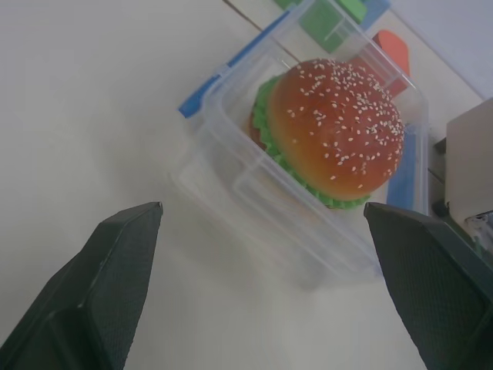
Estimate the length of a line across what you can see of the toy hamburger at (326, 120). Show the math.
Physical size ≈ 9.3 cm
Endpoints: (279, 76), (388, 177)
Apparent size = √((388 − 279)² + (177 − 76)²) = 149 px
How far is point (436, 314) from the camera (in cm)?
6.7
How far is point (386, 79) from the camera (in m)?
0.276
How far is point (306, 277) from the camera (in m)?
0.195
